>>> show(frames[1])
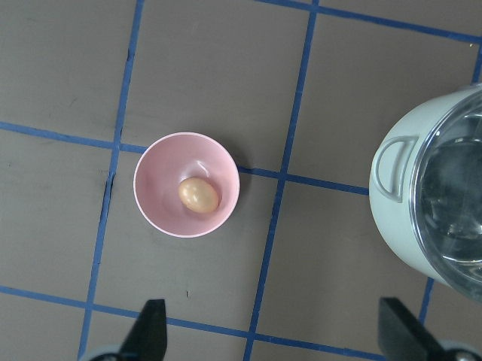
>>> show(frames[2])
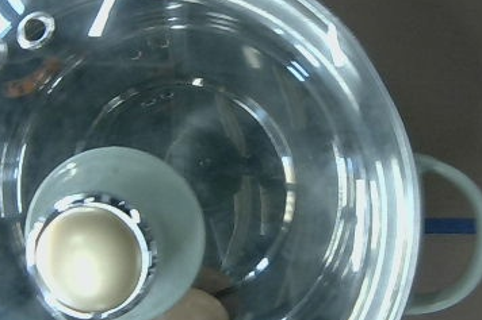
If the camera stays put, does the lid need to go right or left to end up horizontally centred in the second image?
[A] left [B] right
[B] right
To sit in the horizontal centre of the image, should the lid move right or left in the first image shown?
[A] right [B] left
[B] left
